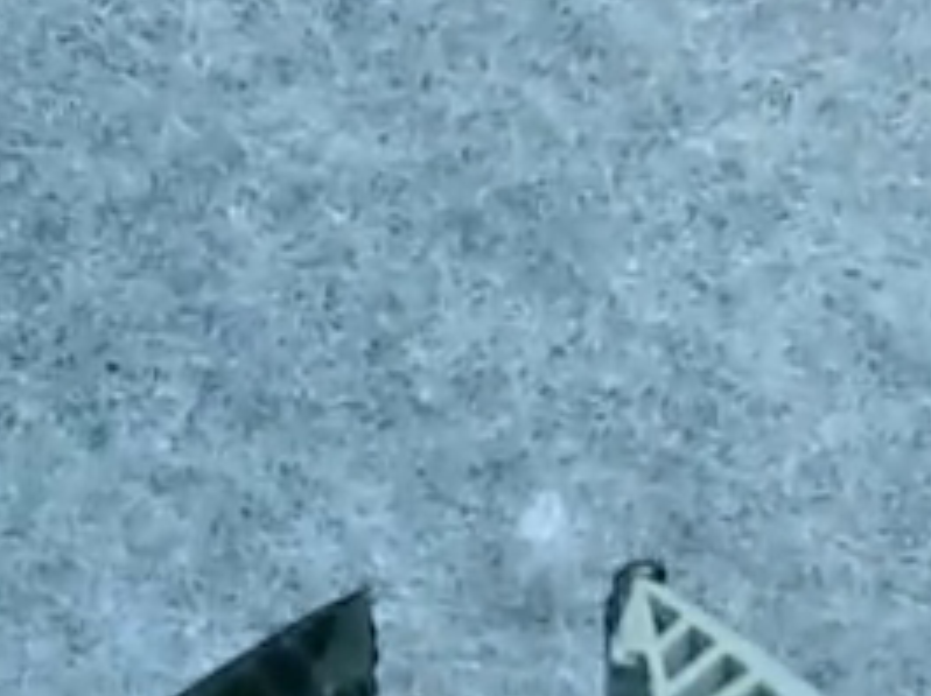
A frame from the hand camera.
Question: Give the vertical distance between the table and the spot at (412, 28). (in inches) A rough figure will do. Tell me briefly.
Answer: Its height is 0 inches.

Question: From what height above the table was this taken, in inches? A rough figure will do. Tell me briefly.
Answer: It's 7 inches up.

